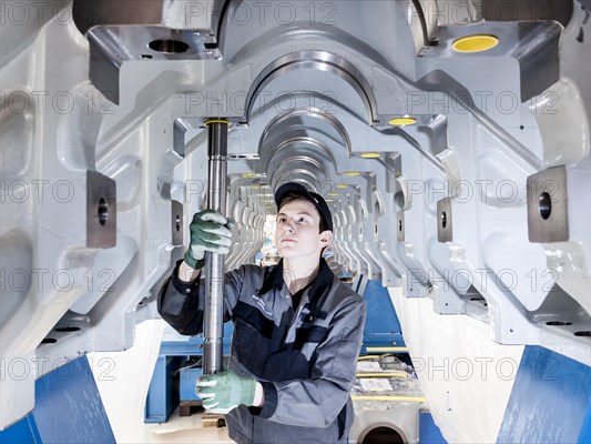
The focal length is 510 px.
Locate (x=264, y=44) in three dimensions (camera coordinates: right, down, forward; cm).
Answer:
(-10, -55, 158)

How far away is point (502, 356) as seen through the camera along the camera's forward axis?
7.80 feet

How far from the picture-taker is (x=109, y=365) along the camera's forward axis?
255 centimetres

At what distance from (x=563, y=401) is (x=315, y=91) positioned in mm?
1653

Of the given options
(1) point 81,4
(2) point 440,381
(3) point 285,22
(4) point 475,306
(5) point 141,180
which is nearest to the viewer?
(1) point 81,4

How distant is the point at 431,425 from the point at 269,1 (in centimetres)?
356

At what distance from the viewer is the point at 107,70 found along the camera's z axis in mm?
1014

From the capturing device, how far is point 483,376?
269 cm

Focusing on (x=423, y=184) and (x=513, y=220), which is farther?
(x=423, y=184)

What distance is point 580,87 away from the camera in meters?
0.90

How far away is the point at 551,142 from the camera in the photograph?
0.98 metres

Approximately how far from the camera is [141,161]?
190 cm

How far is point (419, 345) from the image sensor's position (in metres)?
4.04

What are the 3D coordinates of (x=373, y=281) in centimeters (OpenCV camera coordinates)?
(80, 61, 523)

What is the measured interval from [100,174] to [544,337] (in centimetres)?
148

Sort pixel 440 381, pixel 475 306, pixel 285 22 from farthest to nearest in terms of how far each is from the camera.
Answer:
pixel 440 381 → pixel 475 306 → pixel 285 22

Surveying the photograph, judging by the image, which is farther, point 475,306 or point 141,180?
point 475,306

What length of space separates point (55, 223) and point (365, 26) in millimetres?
1194

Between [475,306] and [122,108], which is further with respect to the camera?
[475,306]

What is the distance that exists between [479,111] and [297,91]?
0.96 meters

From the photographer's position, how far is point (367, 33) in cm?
168

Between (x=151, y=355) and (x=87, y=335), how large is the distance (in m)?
1.33

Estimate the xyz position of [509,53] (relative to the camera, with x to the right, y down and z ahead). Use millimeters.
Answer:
(431, -338, 1022)
